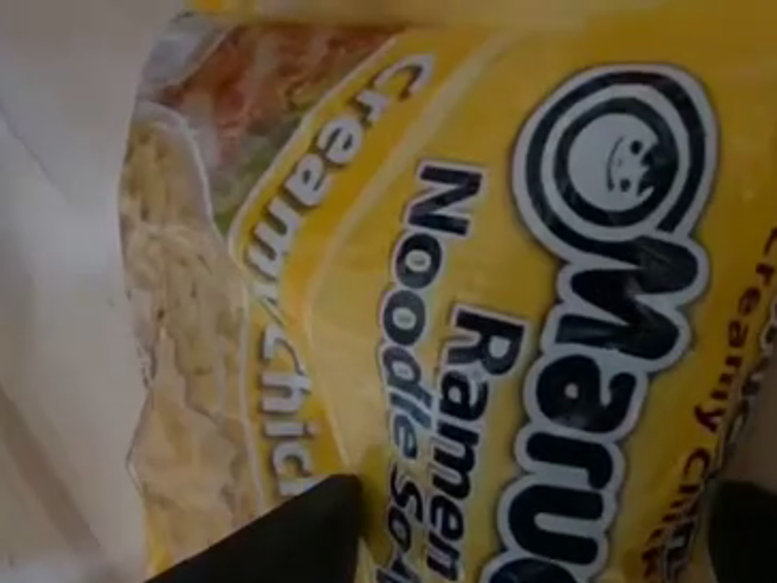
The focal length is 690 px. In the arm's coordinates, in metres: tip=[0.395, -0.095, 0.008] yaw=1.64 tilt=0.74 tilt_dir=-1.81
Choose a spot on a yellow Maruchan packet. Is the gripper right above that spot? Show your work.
Yellow Maruchan packet: at (466, 214)
Going straight down, the gripper lands at: (551, 512)
Gap right in the image ≈ 0.005 m (measured parallel to the ground, though from here the point appears left of the landing spot)
Gap up in the image ≈ 0.043 m
Image right, in the arm's axes = (cos(yaw), sin(yaw)) = (cos(1.64), sin(1.64)) = (-0.069, 0.998)
Image up, in the arm's axes = (-sin(yaw), cos(yaw)) = (-0.998, -0.069)
Move = gap right × image right + gap up × image up = 0.005 × (-0.069, 0.998) + 0.043 × (-0.998, -0.069) = (-0.043, 0.002) m
Goal = tip + move = (0.395, -0.095) + (-0.043, 0.002) = (0.352, -0.093) m
Distance to move = √((-0.043)² + 0.002²) = 0.043 m
Lined up (within 0.02 m)? 0.043 ≥ 0.02, so no
